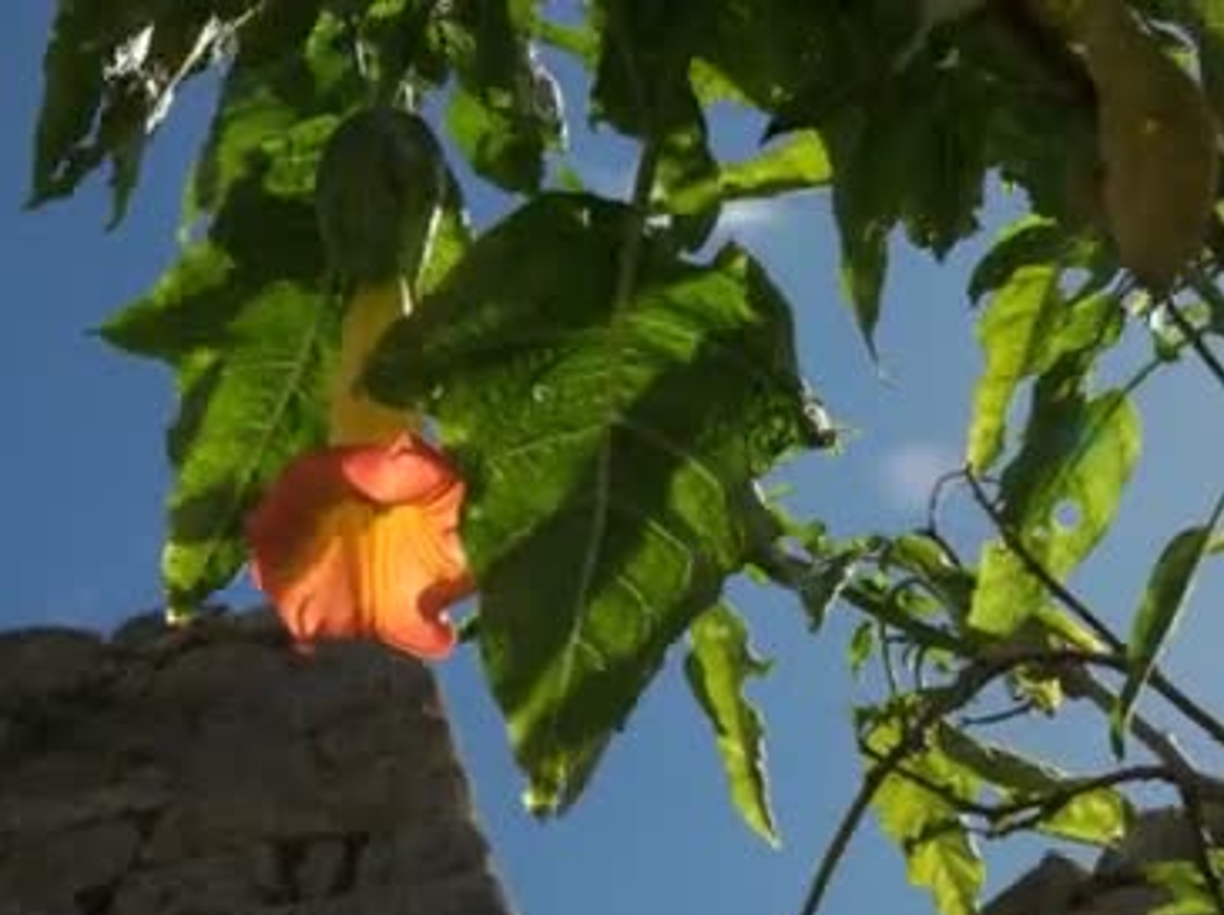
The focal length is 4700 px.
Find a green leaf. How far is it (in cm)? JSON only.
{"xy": [598, 457], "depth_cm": 146.9}
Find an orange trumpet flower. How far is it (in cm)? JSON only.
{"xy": [363, 514], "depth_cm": 159.5}
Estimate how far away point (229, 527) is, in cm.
163.8
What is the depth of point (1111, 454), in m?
2.22
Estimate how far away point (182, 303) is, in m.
1.60
